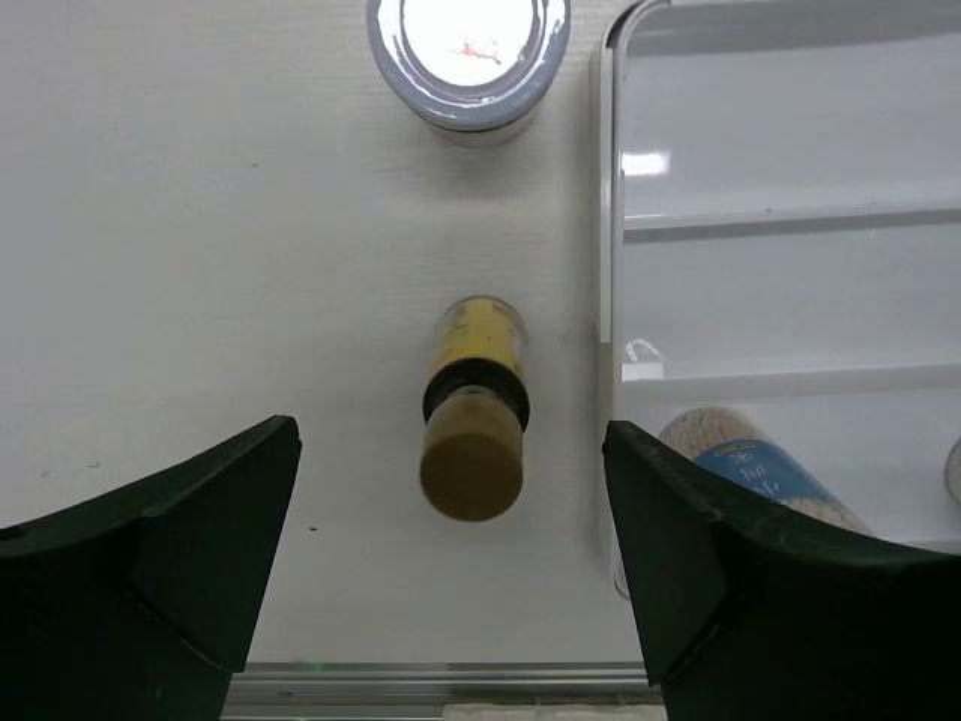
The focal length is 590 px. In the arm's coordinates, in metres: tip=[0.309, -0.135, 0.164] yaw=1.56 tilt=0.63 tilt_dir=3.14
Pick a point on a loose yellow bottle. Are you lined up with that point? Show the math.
Loose yellow bottle: pixel (473, 424)
Where the gripper would land if lowered straight down: (449, 420)
Gap right in the image ≈ 0.007 m
Gap up in the image ≈ 0.000 m
Image right, in the arm's axes = (cos(yaw), sin(yaw)) = (cos(1.56), sin(1.56)) = (0.011, 1.000)
Image up, in the arm's axes = (-sin(yaw), cos(yaw)) = (-1.000, 0.011)
Move = gap right × image right + gap up × image up = 0.007 × (0.011, 1.000) + 0.000 × (-1.000, 0.011) = (0.000, 0.007) m
New position = tip + move = (0.309, -0.135) + (0.000, 0.007) = (0.309, -0.128) m
Distance to move = √(0.000² + 0.007²) = 0.007 m
Lined up (within 0.02 m)? 0.007 < 0.02, so yes
